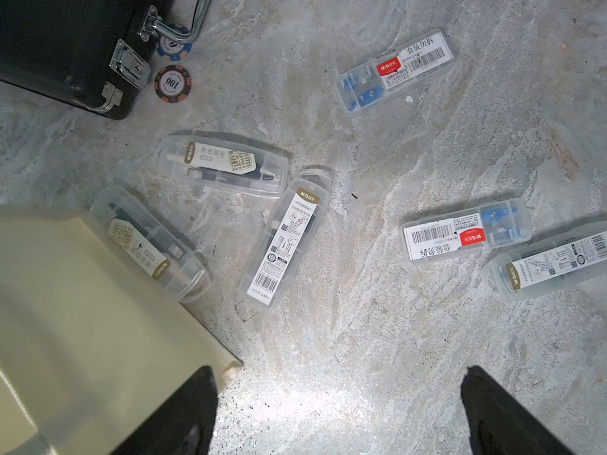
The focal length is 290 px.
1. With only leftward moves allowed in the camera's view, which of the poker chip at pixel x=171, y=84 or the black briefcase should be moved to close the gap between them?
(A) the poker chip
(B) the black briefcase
(A) the poker chip
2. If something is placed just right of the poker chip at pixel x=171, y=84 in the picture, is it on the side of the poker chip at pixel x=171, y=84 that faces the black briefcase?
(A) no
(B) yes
(A) no
